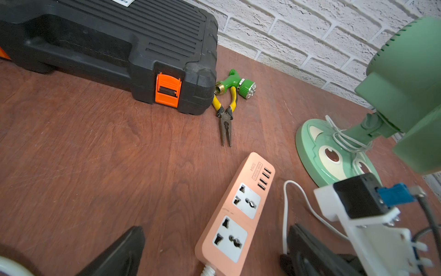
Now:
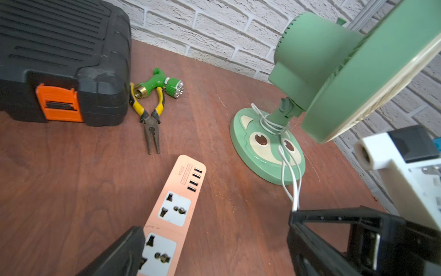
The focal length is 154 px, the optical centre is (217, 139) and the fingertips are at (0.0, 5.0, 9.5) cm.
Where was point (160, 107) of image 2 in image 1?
[233, 104]
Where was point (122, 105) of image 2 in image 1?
[210, 98]
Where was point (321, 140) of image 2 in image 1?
[423, 171]
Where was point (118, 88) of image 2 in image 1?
[212, 83]
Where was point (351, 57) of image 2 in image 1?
out of view
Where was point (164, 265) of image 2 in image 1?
[237, 249]
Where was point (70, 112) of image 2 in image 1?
[172, 97]
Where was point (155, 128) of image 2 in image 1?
[229, 123]
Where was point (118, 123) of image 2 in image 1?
[200, 114]
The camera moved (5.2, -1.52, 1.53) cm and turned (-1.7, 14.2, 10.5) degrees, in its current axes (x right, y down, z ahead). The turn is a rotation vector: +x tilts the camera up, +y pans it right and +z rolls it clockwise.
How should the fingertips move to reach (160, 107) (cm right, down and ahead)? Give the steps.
In image 1: (233, 104)
Lens distortion: small
Without the rotation = (233, 104) rotated by (1.7, -14.2, -10.5) degrees = (188, 100)
Shift in x = 188 - 160 = 28 px
Pixels from centre = 188 - 217 = -29 px
Depth = (focal length * move right - pixels from centre * move ahead) / shift = (154 * 5.2 - (-29) * 1.53) / 28 = (800.8 - (-44.37)) / 28 = 845.17 / 28 = 30.2 cm
Right of the camera ~ -11.3 cm
Down from the camera ~ -6.0 cm
From the fingertips = (right, down, depth) - fingertips = (-11.3, -6.0, 30.2) - (0.0, 5.0, 9.5) = (-11.3, -11.0, 20.7) cm
Is that point where the fingertips would close? no
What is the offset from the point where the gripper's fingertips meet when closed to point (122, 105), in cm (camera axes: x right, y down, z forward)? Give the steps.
In image 1: (210, 98)
Lens distortion: small
Without the rotation = (210, 98) rotated by (1.7, -14.2, -10.5) degrees = (162, 97)
Shift in x = 162 - 122 = 40 px
Pixels from centre = 162 - 217 = -55 px
Depth = (focal length * move right - pixels from centre * move ahead) / shift = (154 * 5.2 - (-55) * 1.53) / 40 = (800.8 - (-84.15)) / 40 = 884.95 / 40 = 22.1 cm
Right of the camera ~ -13.7 cm
Down from the camera ~ -4.6 cm
From the fingertips = (right, down, depth) - fingertips = (-13.7, -4.6, 22.1) - (0.0, 5.0, 9.5) = (-13.7, -9.6, 12.6) cm
Is that point where the fingertips would close? no
